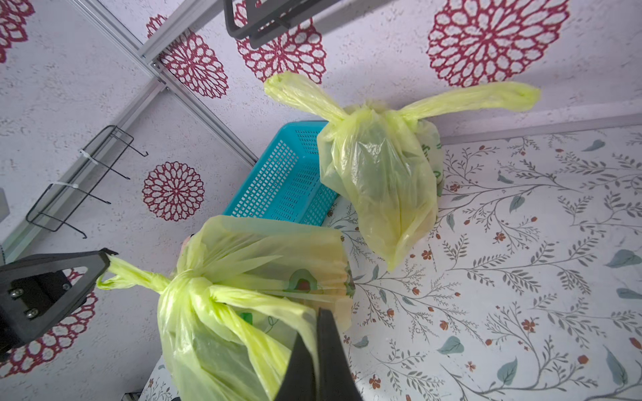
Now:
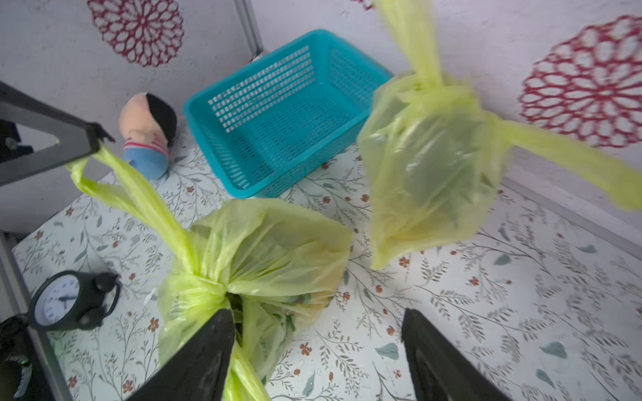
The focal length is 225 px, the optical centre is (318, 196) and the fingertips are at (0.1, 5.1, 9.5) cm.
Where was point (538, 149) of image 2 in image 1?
[432, 112]
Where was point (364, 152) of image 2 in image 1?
[332, 186]
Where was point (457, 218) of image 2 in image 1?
[412, 191]
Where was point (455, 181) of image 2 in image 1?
[389, 168]
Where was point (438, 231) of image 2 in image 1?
[414, 210]
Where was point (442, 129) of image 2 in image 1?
[355, 142]
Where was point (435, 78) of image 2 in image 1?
[340, 115]
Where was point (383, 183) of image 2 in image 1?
[354, 200]
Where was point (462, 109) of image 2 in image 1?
[363, 122]
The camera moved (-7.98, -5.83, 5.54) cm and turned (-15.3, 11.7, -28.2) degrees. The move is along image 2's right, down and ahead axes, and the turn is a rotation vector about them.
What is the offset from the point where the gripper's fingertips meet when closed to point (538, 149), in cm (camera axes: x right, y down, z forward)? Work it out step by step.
In image 1: (432, 112)
Lens distortion: small
With the camera's turn undone = (432, 112) rotated by (15.3, -11.7, 28.2) degrees = (429, 107)
Shift in x = 429 - 538 = -109 px
Pixels from centre = 429 - 318 = 111 px
Depth = (focal length * move right - pixels from centre * move ahead) / shift = (225 * (-7.98) - 111 * 5.54) / (-109) = (-1795.5 - 614.94) / (-109) = -2410.44 / (-109) = 22.1 cm
Right of the camera: about 21.7 cm
Down from the camera: about -4.3 cm
Offset = (right, down, depth) - fingertips = (21.7, -4.3, 22.1) - (0.1, 5.1, 9.5) = (21.6, -9.4, 12.6) cm
If I closed now, would that point be between the fingertips? no
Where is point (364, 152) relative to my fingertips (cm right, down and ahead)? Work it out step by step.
In image 1: (332, 186)
Lens distortion: small
With the camera's turn undone = (332, 186) rotated by (15.3, -11.7, 28.2) degrees = (305, 123)
Shift in x = 305 - 364 = -59 px
Pixels from centre = 305 - 318 = -13 px
Depth = (focal length * move right - pixels from centre * move ahead) / shift = (225 * (-7.98) - (-13) * 5.54) / (-59) = (-1795.5 - (-72.02)) / (-59) = -1723.48 / (-59) = 29.2 cm
Right of the camera: about 6.0 cm
Down from the camera: about -5.4 cm
Offset = (right, down, depth) - fingertips = (6.0, -5.4, 29.2) - (0.1, 5.1, 9.5) = (5.9, -10.5, 19.7) cm
If I closed now, would that point be between the fingertips? no
